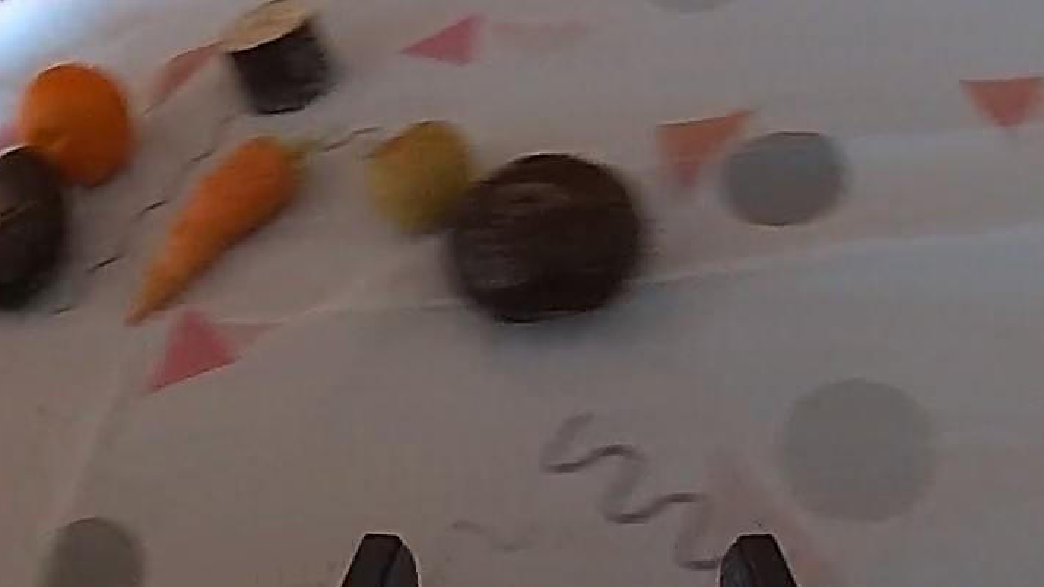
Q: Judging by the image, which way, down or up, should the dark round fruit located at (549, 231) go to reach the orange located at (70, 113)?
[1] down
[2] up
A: [2]
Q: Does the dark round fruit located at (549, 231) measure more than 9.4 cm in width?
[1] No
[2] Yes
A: [1]
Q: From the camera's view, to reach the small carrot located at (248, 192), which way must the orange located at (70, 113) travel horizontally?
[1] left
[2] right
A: [2]
